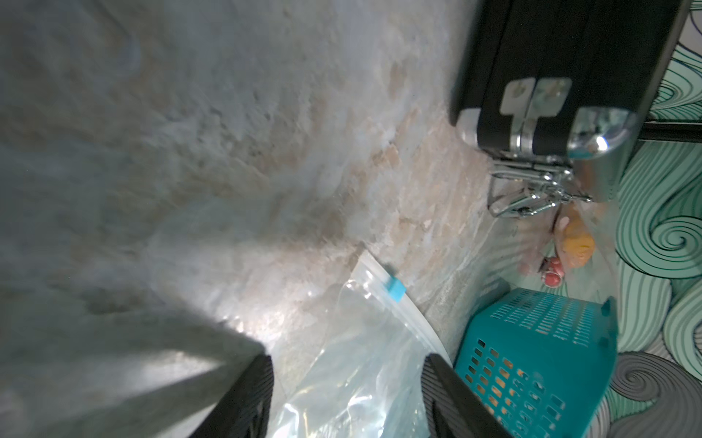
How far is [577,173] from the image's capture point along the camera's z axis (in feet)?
0.404

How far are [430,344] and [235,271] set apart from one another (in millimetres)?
184

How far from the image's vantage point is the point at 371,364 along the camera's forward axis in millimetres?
155

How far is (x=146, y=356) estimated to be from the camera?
0.234ft

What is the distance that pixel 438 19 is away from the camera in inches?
4.13

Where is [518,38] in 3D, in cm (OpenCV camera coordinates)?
(7.1, -7.2, 10.1)

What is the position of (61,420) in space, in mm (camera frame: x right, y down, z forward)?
(-73, 47, 62)

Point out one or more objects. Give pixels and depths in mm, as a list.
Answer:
- flat zipper bag (365,341): 144 mm

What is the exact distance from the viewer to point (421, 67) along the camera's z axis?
10.8cm

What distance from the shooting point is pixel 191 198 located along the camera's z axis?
0.067 meters

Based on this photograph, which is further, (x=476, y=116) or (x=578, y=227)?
(x=578, y=227)

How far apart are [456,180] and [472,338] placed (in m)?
0.184

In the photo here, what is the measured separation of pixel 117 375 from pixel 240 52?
3.52 inches

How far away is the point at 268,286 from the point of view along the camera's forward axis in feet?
0.298

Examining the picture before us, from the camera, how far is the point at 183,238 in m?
0.069

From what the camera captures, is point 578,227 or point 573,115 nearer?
point 573,115

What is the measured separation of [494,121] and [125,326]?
0.150m

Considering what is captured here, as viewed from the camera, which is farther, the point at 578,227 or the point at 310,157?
the point at 578,227
